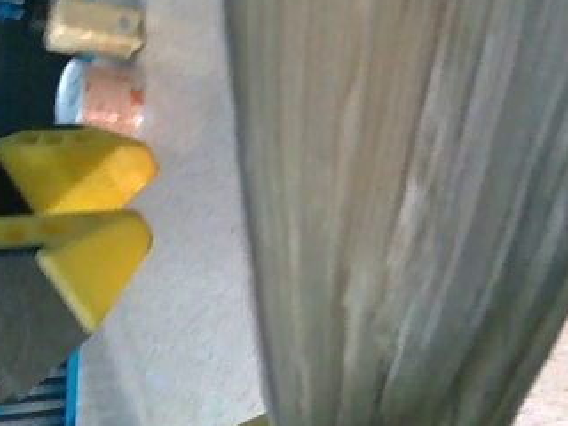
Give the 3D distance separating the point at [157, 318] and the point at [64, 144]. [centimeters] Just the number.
36.4
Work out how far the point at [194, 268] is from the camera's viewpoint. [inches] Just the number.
22.8
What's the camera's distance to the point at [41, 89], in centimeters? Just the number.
87.1
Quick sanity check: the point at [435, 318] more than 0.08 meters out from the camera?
No
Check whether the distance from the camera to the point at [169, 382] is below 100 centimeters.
Yes
